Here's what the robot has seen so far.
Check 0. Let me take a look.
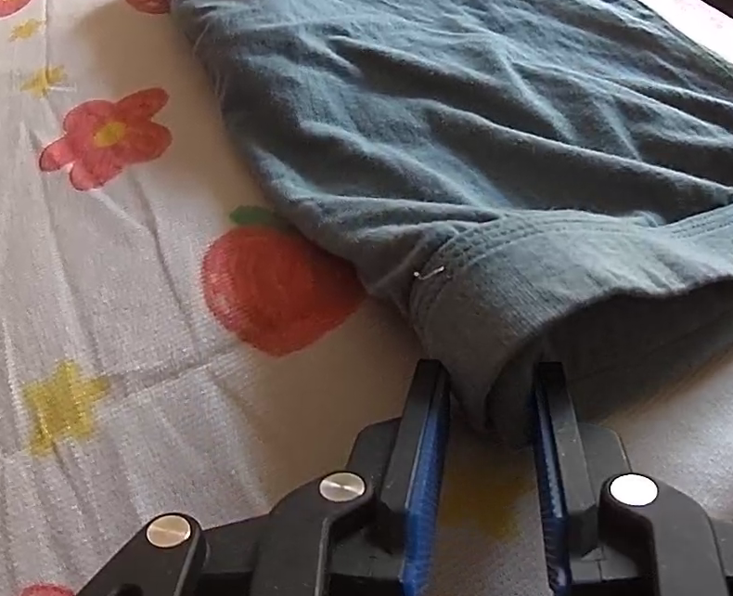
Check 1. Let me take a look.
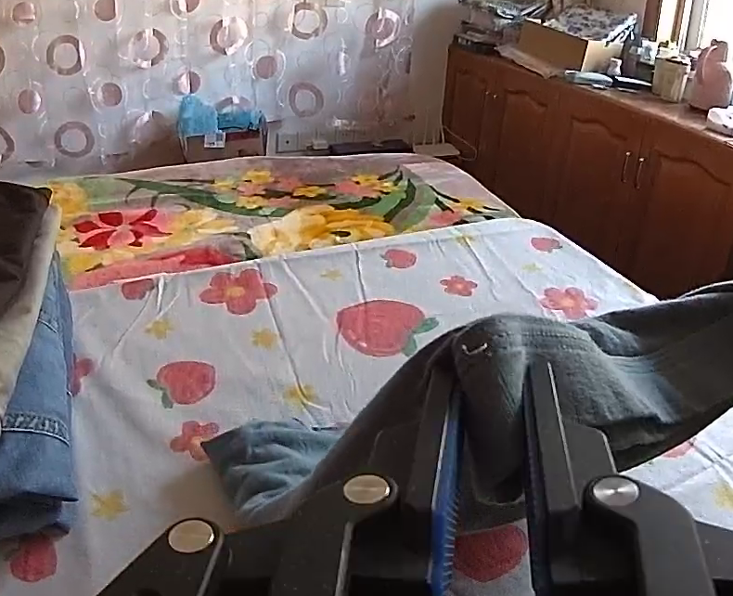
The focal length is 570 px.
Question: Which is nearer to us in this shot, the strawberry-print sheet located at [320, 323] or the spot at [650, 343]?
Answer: The spot at [650, 343].

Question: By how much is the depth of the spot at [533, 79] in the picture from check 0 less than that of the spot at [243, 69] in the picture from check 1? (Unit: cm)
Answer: 176.1 centimeters.

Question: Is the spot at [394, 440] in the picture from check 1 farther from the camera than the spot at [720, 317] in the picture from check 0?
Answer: No.

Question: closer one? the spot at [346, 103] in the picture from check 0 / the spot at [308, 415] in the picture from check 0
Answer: The spot at [308, 415] in the picture from check 0.

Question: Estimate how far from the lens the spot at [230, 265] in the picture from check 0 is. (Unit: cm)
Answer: 15.5 centimeters.

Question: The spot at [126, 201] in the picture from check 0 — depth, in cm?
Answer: 17.0 centimeters.

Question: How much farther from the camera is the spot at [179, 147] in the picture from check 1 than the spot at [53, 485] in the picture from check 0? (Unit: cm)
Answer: 186.3 centimeters.

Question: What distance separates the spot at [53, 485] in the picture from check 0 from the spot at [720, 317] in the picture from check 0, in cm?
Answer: 17.8 centimeters.

